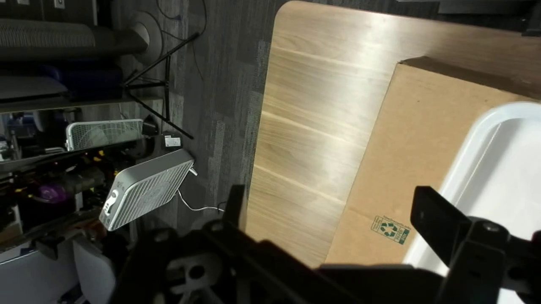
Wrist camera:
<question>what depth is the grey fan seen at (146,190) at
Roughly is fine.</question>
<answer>1.92 m</answer>
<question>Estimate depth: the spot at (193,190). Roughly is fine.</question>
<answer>2.28 m</answer>
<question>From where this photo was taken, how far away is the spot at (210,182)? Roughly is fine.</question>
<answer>2.17 m</answer>
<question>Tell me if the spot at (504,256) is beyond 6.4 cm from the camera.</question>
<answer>yes</answer>
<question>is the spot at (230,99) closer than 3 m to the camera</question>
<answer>yes</answer>
